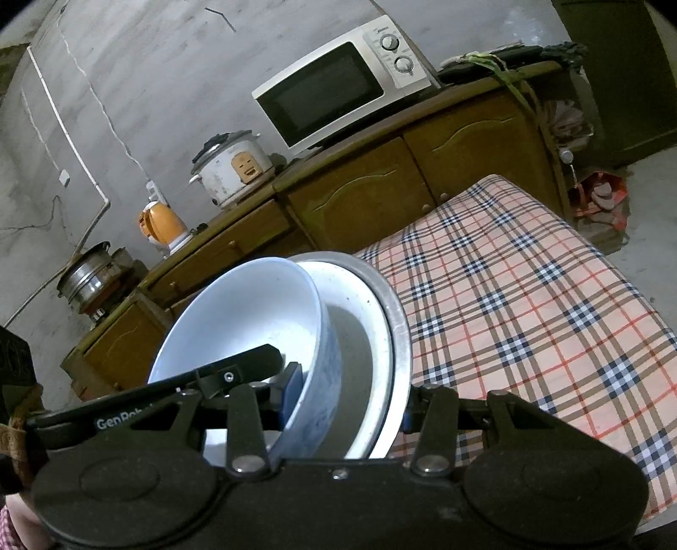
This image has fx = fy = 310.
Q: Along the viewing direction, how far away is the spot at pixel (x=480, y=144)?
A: approximately 0.716 m
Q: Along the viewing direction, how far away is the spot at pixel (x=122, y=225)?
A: approximately 1.574 m
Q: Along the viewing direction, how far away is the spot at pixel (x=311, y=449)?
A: approximately 0.100 m
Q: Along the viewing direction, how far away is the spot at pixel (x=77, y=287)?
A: approximately 1.034 m
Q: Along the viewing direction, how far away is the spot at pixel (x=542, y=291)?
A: approximately 0.378 m
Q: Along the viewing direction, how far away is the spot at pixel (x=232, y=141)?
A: approximately 0.983 m
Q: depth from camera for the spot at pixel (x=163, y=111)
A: approximately 1.176 m
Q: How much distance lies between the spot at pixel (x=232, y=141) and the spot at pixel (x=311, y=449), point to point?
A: approximately 1.135 m
